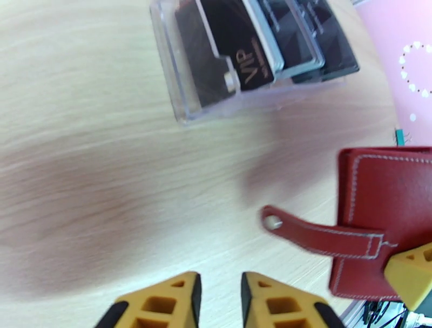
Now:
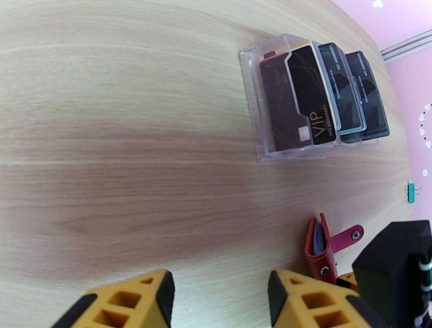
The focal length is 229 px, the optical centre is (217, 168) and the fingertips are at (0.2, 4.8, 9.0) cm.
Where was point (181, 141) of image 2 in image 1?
[78, 123]
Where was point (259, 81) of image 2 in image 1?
[175, 31]
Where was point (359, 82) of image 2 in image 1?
[309, 11]
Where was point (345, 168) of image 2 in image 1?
[312, 117]
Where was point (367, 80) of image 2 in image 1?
[319, 7]
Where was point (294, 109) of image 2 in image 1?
[210, 52]
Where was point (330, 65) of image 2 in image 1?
out of view
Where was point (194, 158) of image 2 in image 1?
[95, 140]
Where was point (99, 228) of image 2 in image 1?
[17, 238]
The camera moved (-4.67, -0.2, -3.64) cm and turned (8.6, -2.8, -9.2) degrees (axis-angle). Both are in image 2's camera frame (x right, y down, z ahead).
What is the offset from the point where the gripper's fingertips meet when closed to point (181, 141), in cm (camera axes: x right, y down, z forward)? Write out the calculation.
Same point in image 1: (78, 123)
Lens distortion: too large to triangulate
Depth ~ 15.6 cm
Right of the camera = (x - centre x) * depth / focal length = (181 - 217) * 15.6 / 229 = -2.5 cm
Down from the camera = (y - centre y) * depth / focal length = (141 - 168) * 15.6 / 229 = -1.8 cm
From the fingertips = (right, down, depth) - fingertips = (-2.5, -1.8, 15.6) - (0.2, 4.8, 9.0) = (-2.7, -6.6, 6.6) cm
Is that point where the fingertips would close? no
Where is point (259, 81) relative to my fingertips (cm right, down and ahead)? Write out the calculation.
Same point in image 1: (175, 31)
Lens distortion: too large to triangulate
Depth ~ 19.5 cm
Right of the camera ~ 3.9 cm
Down from the camera ~ -7.9 cm
From the fingertips = (right, down, depth) - fingertips = (3.9, -7.9, 19.5) - (0.2, 4.8, 9.0) = (3.7, -12.7, 10.5) cm
Is that point where the fingertips would close? no
